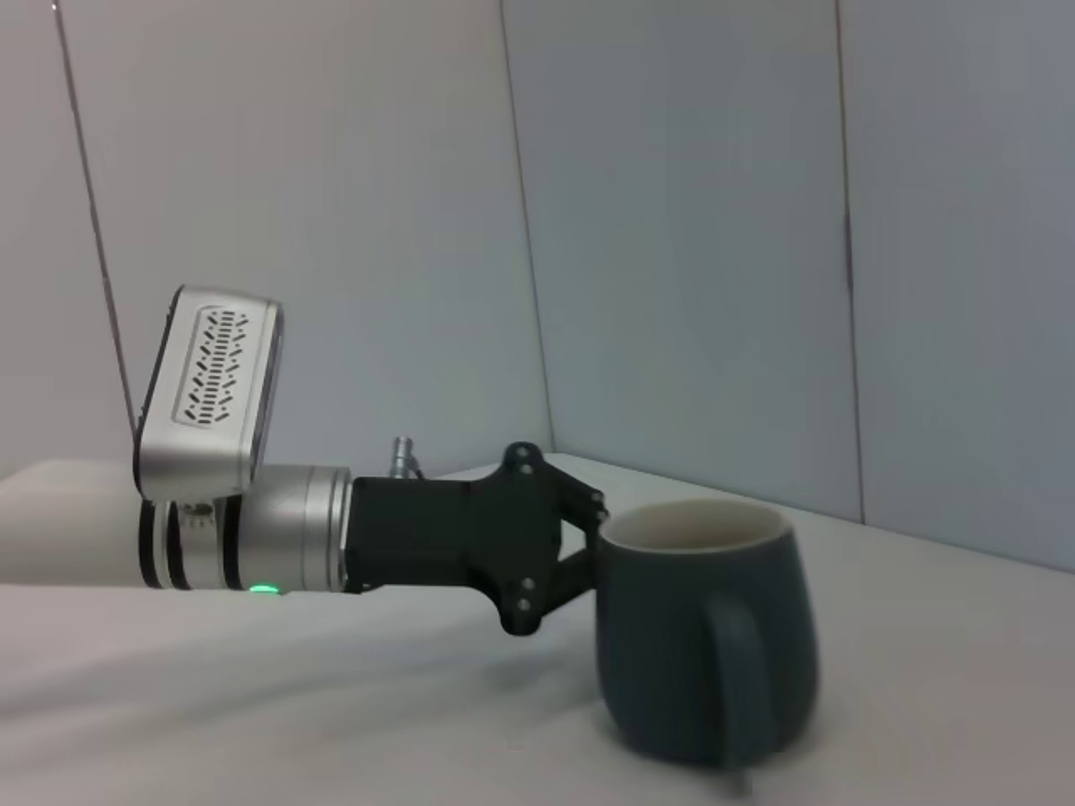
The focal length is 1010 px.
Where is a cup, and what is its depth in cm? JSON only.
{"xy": [706, 630], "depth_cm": 38.7}
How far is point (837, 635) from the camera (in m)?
0.513
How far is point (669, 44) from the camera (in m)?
0.757
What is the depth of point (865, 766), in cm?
39.2
